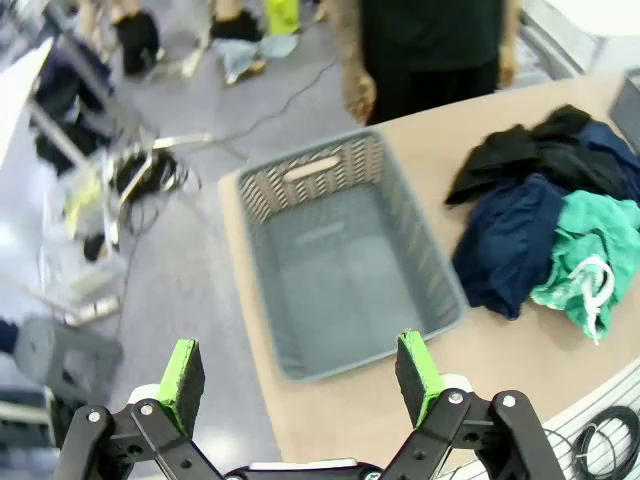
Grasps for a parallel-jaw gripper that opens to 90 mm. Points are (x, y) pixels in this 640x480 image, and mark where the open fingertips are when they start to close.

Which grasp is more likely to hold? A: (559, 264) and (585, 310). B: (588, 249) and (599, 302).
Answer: B

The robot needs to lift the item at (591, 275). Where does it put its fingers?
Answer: [[586, 254], [599, 295]]

